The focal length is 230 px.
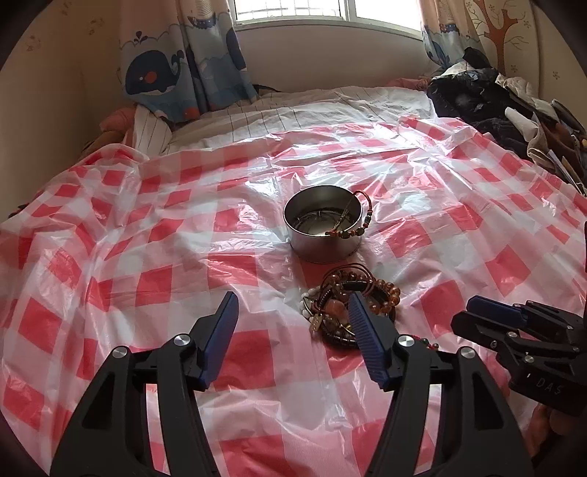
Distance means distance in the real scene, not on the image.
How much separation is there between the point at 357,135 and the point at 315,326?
522 mm

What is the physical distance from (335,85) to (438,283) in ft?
3.577

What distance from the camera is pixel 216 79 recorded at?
71.8 centimetres

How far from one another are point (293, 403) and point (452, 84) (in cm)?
97.8

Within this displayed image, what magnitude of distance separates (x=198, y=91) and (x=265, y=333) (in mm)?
932

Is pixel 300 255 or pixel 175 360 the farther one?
pixel 300 255

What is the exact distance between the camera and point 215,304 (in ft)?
0.712

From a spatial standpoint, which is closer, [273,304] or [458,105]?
[273,304]

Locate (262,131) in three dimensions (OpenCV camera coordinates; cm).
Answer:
(-9.4, -33.9, 65.3)

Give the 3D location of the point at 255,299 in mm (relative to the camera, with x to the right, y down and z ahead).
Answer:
(-37, 60, 221)

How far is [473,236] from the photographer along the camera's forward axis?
23.8 centimetres

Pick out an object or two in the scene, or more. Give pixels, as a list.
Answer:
- round metal tin [323, 229]

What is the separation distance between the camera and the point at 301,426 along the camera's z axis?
0.133m

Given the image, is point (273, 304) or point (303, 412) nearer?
point (303, 412)

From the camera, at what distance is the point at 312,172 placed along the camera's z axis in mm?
417

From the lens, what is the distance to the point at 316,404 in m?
0.151

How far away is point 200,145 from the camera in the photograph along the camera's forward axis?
2.109 feet

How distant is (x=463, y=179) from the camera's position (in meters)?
0.294
